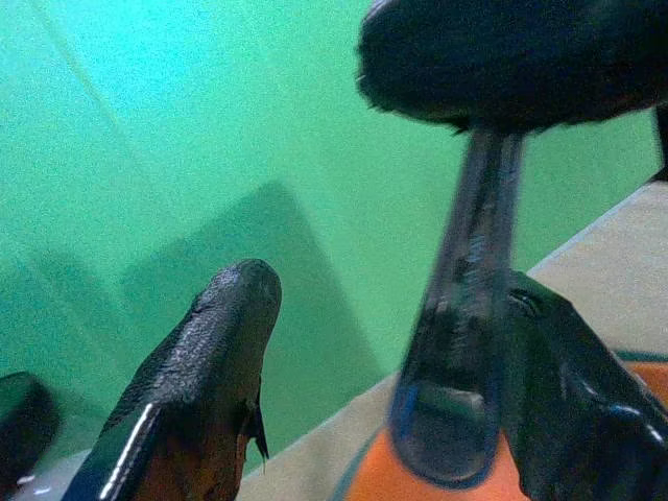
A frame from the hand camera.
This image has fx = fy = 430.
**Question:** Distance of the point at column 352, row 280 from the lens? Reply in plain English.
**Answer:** Along the camera's viewing axis, the point at column 352, row 280 is 13.4 in out.

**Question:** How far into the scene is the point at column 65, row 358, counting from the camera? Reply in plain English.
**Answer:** The camera's distance to the point at column 65, row 358 comes out to 10.4 in.

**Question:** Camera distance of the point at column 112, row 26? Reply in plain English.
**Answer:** Relative to the camera, the point at column 112, row 26 sits at a depth of 9.6 in.

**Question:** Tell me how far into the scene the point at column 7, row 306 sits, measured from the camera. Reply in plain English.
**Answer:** The point at column 7, row 306 lies at roughly 9.8 in from the camera.

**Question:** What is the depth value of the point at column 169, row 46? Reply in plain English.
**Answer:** The point at column 169, row 46 has a depth from the camera of 10.1 in.

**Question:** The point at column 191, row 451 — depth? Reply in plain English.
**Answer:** From the lens, the point at column 191, row 451 is about 2.4 in away.

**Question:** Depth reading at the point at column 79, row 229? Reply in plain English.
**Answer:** The point at column 79, row 229 has a depth from the camera of 10.1 in.

